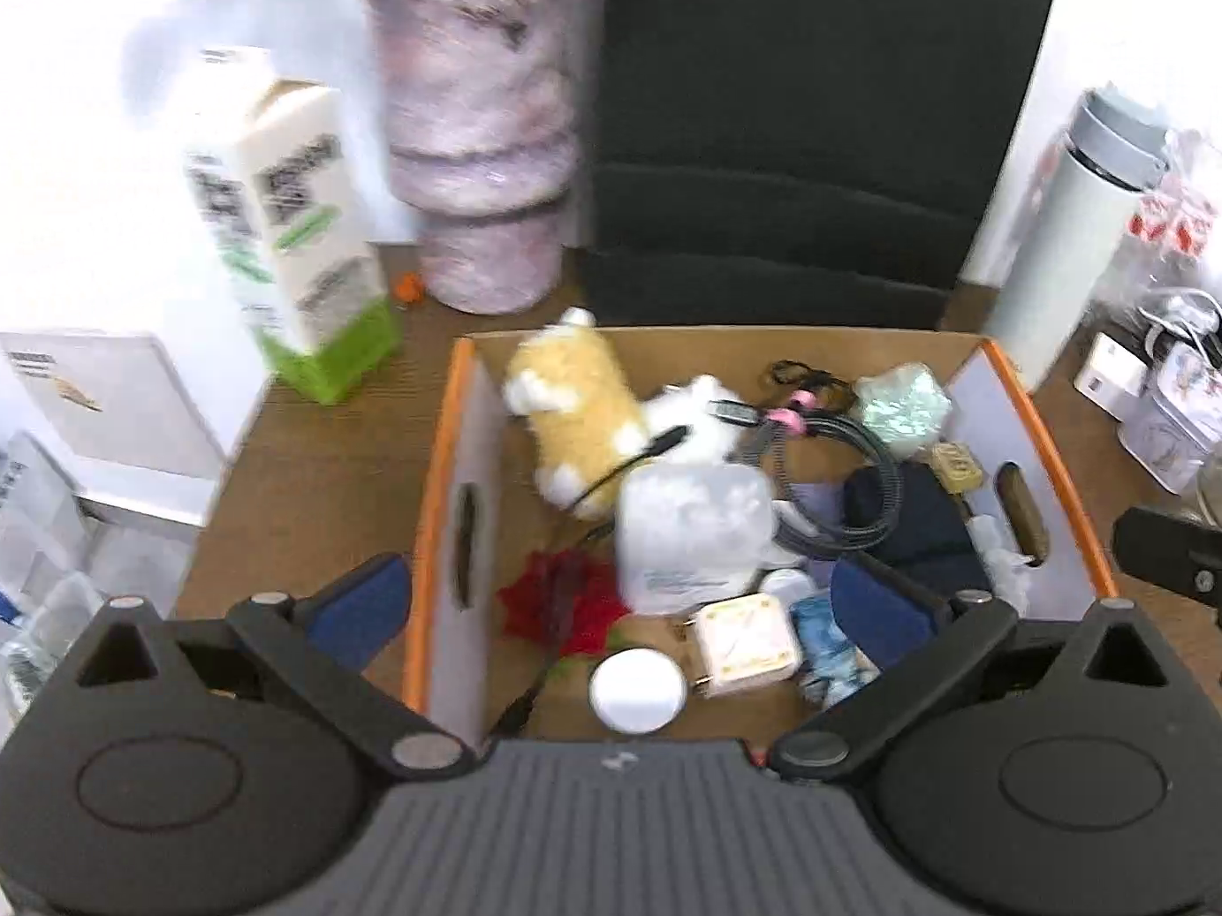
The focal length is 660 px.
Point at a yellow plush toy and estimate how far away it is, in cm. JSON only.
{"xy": [568, 384], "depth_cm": 32.0}
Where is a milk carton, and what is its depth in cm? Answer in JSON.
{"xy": [269, 177], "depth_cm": 29.1}
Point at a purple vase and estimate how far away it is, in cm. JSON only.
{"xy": [480, 117], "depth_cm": 34.6}
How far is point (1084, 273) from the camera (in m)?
0.352
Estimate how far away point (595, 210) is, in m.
0.404
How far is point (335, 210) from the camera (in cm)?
34.4
